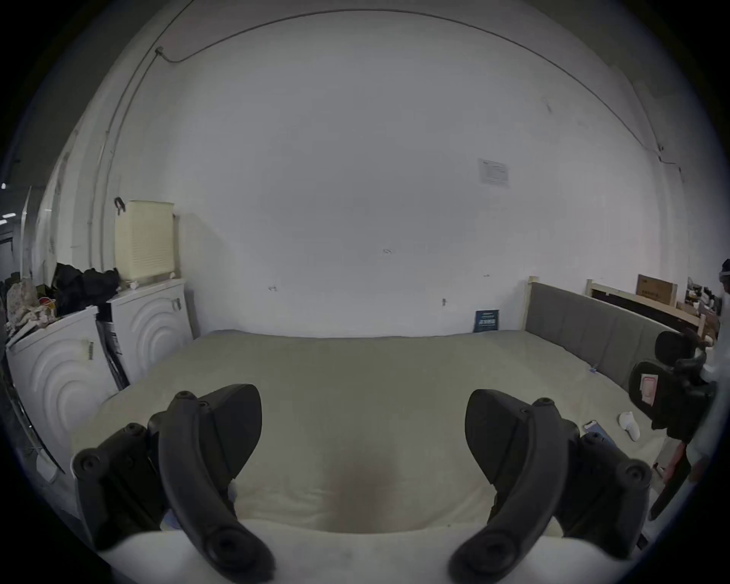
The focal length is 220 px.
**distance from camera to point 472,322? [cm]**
approximately 121.6 centimetres

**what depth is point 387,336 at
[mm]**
approximately 1181 millimetres

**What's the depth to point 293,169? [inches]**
approximately 40.0 inches

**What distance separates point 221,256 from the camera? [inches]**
approximately 43.5 inches

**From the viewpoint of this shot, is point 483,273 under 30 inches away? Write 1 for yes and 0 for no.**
0

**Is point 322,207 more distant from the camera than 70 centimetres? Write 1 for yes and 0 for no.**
1

